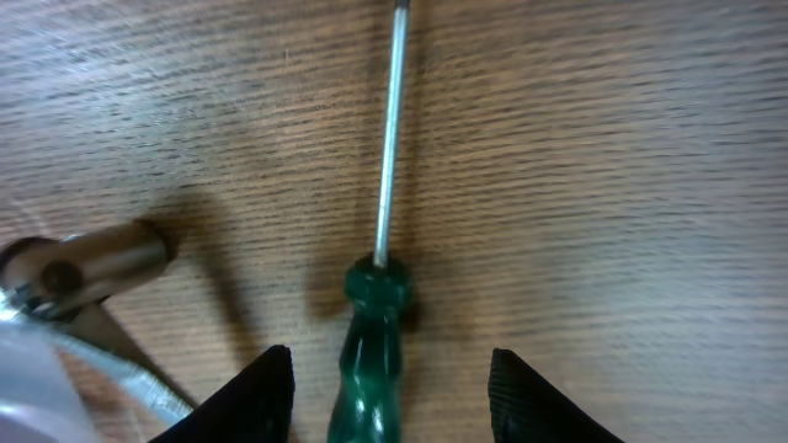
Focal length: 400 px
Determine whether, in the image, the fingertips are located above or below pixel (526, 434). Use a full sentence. In the image, the fingertips are above pixel (526, 434).
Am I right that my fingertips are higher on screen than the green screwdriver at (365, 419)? Yes.
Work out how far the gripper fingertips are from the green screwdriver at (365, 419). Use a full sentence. The straight-line distance between the gripper tips and the green screwdriver at (365, 419) is 0.6 inches.
